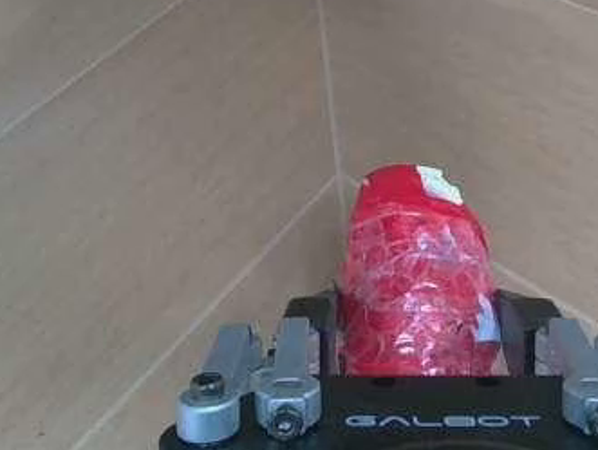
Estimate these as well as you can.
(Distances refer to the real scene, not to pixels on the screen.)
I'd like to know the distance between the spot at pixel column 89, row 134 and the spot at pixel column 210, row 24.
0.079 meters
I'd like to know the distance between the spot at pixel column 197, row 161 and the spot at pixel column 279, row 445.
0.182 meters
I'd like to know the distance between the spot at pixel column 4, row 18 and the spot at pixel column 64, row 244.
0.155 meters
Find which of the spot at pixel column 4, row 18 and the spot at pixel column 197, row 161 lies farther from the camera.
Farther: the spot at pixel column 4, row 18
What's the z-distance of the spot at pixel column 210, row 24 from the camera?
Depth: 0.340 meters.
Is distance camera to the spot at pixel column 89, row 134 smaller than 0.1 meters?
no
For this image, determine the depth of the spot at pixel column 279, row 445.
The camera is 0.128 meters from the spot at pixel column 279, row 445.
